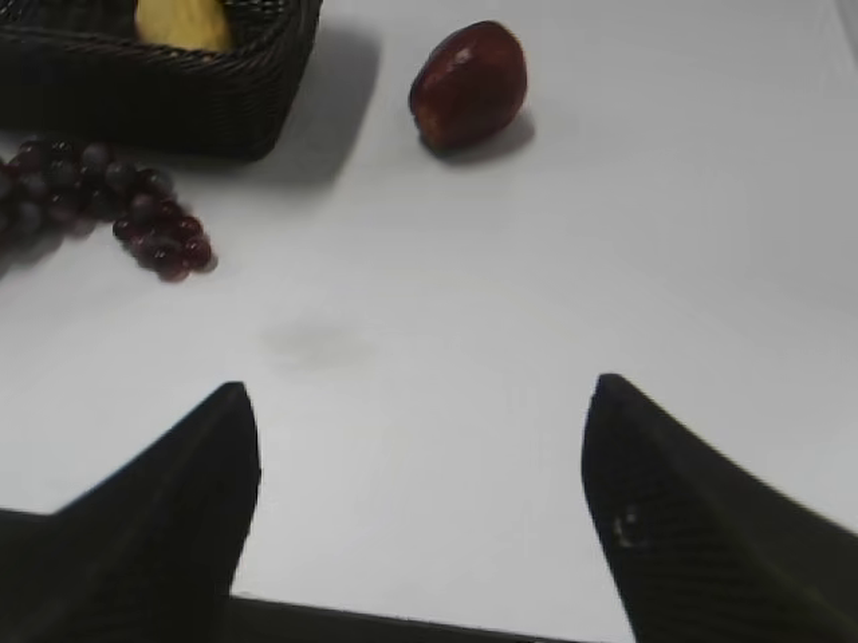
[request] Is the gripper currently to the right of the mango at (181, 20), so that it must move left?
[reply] Yes.
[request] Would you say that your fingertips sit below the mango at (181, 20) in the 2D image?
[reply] Yes.
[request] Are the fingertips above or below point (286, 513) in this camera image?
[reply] Above.
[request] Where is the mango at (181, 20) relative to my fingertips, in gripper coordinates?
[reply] 15.5cm left; 5.8cm up; 38.3cm forward.
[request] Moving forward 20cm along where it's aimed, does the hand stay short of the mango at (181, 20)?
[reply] Yes.
